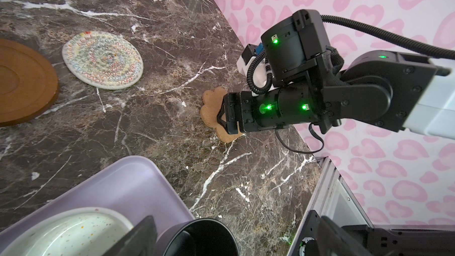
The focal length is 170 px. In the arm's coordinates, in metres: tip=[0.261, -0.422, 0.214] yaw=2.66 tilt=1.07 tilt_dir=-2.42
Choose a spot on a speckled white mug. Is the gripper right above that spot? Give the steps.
Speckled white mug: at (65, 239)
Where the gripper would land: (176, 227)
Error right in the picture ~ -0.092 m
Error up in the picture ~ -0.010 m
Picture right, in the arm's axes = (cos(yaw), sin(yaw)) = (cos(2.66), sin(2.66)) = (-0.886, 0.463)
Picture up, in the arm's axes = (-sin(yaw), cos(yaw)) = (-0.463, -0.886)
Move = error right * picture right + error up * picture up = -0.092 * (-0.886, 0.463) + (-0.010) * (-0.463, -0.886) = (0.086, -0.034) m
New position = tip + move = (0.261, -0.422) + (0.086, -0.034) = (0.347, -0.456) m
Length of the move = sqrt(0.086**2 + (-0.034)**2) = 0.092 m
Lined up (within 0.02 m)? 0.092 >= 0.02, so no
